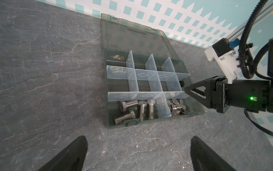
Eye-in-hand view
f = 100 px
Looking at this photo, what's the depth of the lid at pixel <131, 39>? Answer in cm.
41.8cm.
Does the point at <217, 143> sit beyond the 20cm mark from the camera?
Yes.
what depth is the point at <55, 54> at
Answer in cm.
27.6cm.
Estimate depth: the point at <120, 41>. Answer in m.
0.388m.
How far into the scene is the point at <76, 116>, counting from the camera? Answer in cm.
23.4cm.
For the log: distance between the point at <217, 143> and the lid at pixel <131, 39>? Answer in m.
0.466m.
